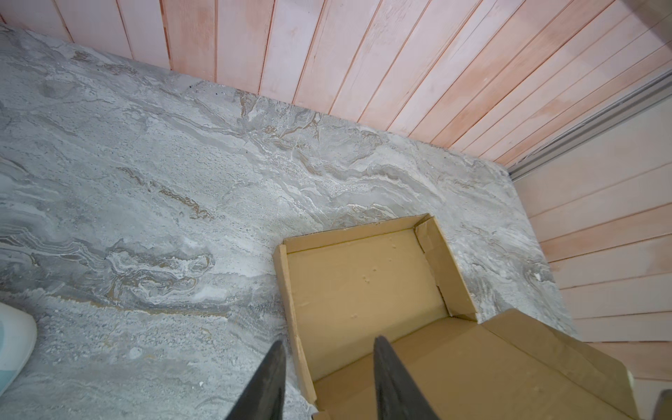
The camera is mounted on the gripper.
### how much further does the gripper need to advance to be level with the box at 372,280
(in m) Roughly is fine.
About 0.23 m.

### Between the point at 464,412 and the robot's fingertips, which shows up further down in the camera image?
The point at 464,412 is further down in the camera image.

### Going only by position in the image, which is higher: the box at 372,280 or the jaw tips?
In the image, the box at 372,280 appears higher than the jaw tips.

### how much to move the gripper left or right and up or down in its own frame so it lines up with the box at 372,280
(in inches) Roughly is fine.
It's 3 in to the right and 6 in down.

